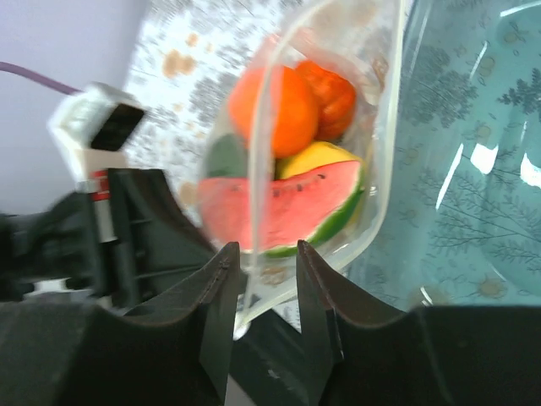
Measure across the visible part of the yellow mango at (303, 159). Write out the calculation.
Real size ≈ 5.7 cm
Endpoints: (277, 166), (345, 149)
Size in pixels = √((345 - 277)² + (166 - 149)²) = 70 px
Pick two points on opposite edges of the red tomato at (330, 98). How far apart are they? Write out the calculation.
Real size ≈ 6.2 cm
Endpoints: (322, 68), (341, 134)
Size in pixels = √((341 - 322)² + (134 - 68)²) = 69 px
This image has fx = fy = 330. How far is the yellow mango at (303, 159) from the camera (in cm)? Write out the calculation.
Depth = focal length · real size / size in pixels = 330 · 5.7 / 70 = 26.9 cm
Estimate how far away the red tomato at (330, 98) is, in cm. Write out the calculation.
Depth = focal length · real size / size in pixels = 330 · 6.2 / 69 = 29.7 cm
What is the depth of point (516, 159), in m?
0.27
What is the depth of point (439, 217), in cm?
30.4
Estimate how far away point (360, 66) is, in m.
0.35
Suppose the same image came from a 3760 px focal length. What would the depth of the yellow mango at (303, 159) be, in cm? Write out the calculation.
Depth = focal length · real size / size in pixels = 3760 · 5.7 / 70 = 306.2 cm
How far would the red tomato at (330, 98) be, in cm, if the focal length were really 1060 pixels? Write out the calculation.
Depth = focal length · real size / size in pixels = 1060 · 6.2 / 69 = 95.2 cm
